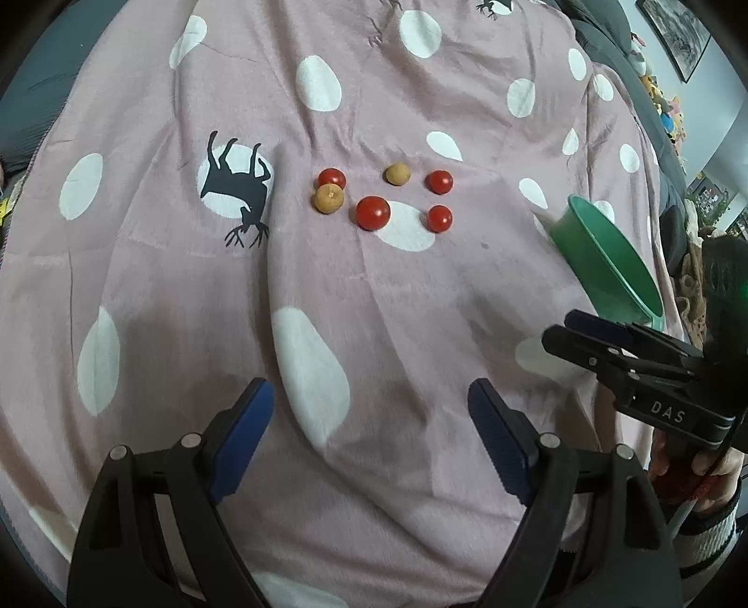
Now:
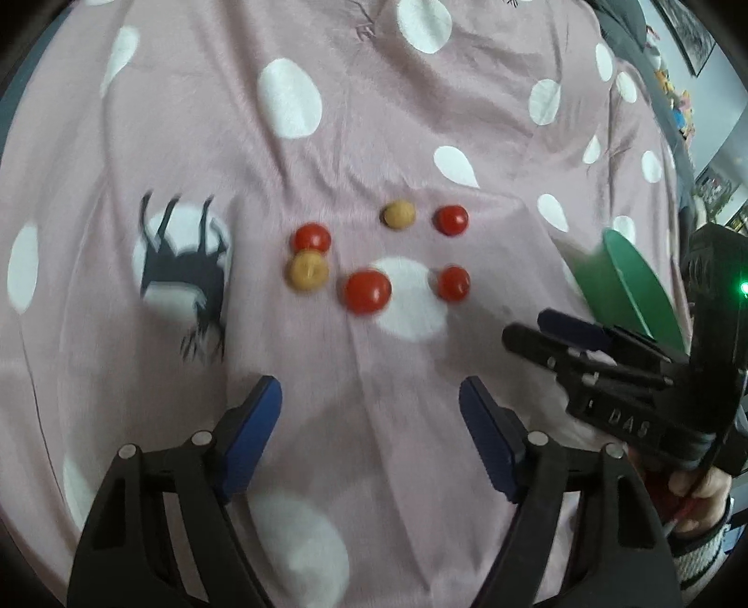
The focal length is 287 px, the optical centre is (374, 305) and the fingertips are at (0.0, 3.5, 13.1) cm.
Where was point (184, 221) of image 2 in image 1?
[239, 154]
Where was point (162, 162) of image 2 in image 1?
[226, 114]
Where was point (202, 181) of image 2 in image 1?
[254, 130]
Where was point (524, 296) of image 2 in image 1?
[500, 239]
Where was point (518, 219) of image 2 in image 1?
[496, 187]
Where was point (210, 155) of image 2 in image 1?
[261, 114]
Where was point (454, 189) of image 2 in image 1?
[441, 160]
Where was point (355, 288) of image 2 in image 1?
[363, 207]
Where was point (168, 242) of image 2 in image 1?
[226, 166]
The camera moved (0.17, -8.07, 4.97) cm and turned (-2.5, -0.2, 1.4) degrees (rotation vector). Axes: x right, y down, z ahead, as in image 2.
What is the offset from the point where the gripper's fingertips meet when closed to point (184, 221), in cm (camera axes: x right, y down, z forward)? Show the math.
Match in image 1: (239, 154)
Lens distortion: too large to triangulate
Depth by eye ≈ 14.5 cm
Right of the camera ≈ -11.9 cm
Down from the camera ≈ -5.3 cm
From the fingertips = (right, down, depth) - fingertips = (-11.9, -5.3, 14.5) - (0.0, 3.5, 13.1) = (-11.9, -8.8, 1.4) cm
Between the fingers? no
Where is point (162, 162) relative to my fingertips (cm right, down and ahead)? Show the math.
Match in image 1: (226, 114)
Lens distortion: too large to triangulate
Depth by eye ≈ 12.7 cm
Right of the camera ≈ -13.3 cm
Down from the camera ≈ -9.0 cm
From the fingertips = (right, down, depth) - fingertips = (-13.3, -9.0, 12.7) - (0.0, 3.5, 13.1) = (-13.3, -12.5, -0.4) cm
Between the fingers? no
